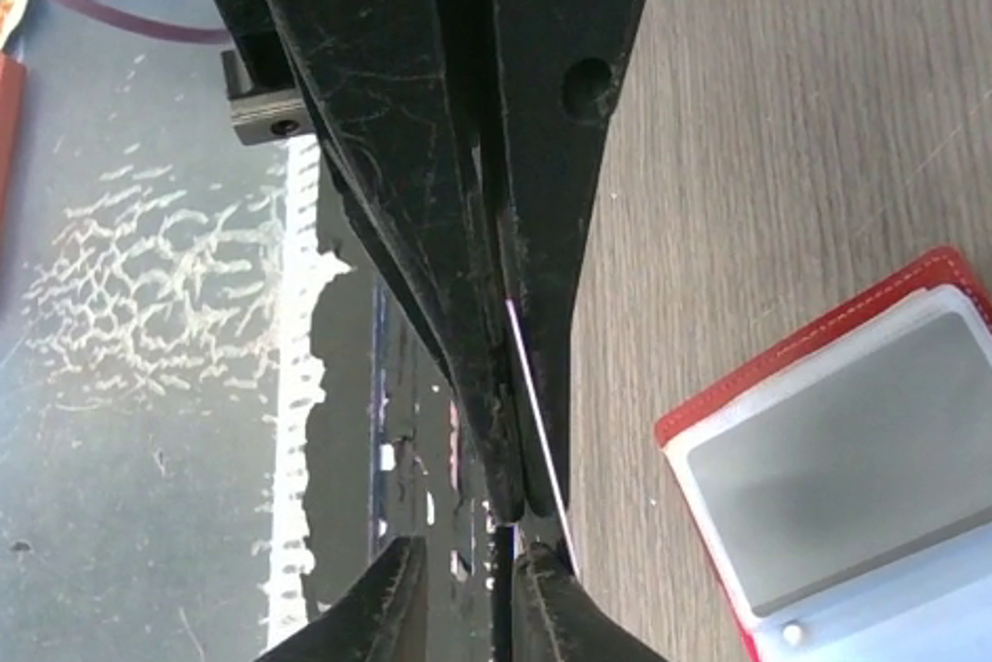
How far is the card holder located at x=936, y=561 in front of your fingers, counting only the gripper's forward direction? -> 0.047 meters.
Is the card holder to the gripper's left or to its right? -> Right.
